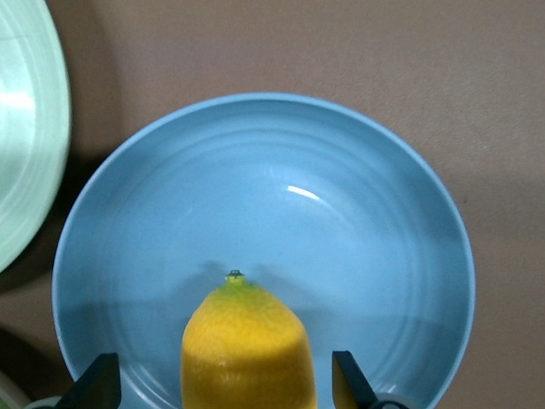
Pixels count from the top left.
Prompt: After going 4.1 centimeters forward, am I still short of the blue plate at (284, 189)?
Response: no

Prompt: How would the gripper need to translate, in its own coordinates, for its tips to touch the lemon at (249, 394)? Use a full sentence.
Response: Measured from the fingertips in the gripper frame, the lemon at (249, 394) lies 1.0 centimeters right, 0.1 centimeters down and 2.8 centimeters back.

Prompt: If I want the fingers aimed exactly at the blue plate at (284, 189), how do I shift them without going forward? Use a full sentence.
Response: The lateral and vertical move bringing the gripper in line with the blue plate at (284, 189) is 2.7 centimeters right and 7.6 centimeters up.

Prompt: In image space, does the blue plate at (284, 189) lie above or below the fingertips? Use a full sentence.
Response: The blue plate at (284, 189) appears above the fingertips in the picture.

